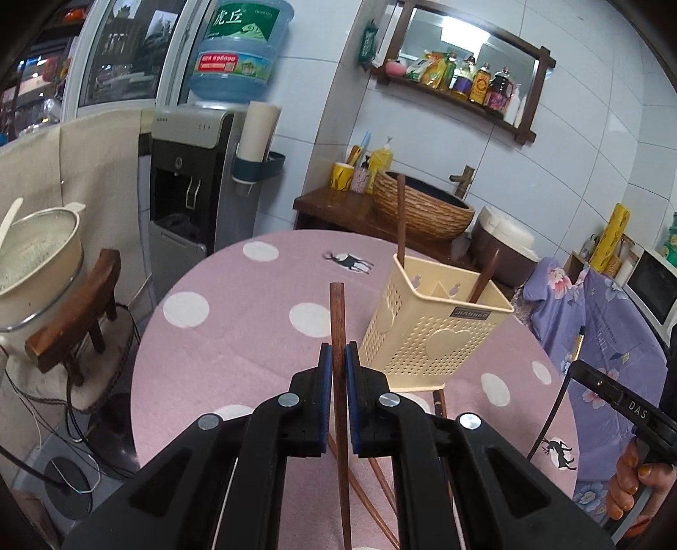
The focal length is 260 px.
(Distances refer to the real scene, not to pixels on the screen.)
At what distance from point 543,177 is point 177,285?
4.563 ft

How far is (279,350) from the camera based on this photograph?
30.9 cm

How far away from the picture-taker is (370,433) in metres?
0.07

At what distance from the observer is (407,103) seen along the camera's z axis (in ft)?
2.97

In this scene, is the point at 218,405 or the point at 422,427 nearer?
the point at 422,427

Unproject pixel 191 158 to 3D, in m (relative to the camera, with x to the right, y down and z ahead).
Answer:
(-0.410, -0.350, 0.576)

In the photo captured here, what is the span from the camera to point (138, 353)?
0.23 m

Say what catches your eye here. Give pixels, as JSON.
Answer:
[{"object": "brown wooden chopstick", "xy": [337, 322]}]

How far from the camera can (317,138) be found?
74.6 centimetres

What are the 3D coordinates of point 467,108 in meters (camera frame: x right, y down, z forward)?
(0.543, -0.743, 0.816)

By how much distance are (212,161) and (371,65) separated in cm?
64.8

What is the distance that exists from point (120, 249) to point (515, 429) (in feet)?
3.76

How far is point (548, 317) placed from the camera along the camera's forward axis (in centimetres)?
65.0

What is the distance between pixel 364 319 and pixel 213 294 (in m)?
0.23

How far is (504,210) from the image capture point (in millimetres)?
999

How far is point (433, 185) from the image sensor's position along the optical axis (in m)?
1.06

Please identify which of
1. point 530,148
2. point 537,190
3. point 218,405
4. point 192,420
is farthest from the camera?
point 537,190

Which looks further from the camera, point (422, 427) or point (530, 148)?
point (530, 148)
